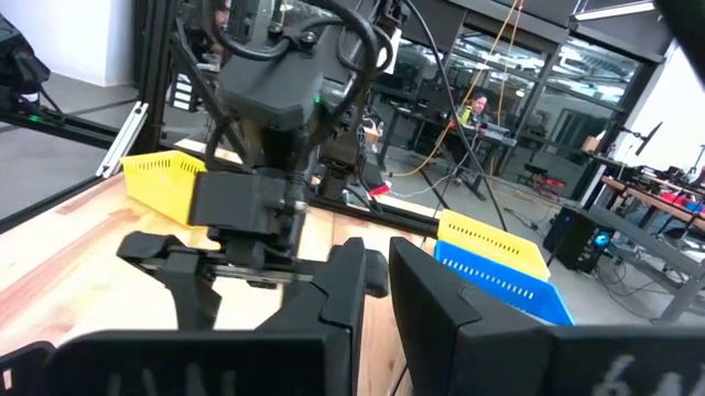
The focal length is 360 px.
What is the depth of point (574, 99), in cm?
437.7
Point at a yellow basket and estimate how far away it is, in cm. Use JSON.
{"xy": [476, 237], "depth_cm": 55.8}
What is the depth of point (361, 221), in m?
0.703
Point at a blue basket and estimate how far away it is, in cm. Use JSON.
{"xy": [522, 290], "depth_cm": 41.6}
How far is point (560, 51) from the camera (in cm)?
425.9
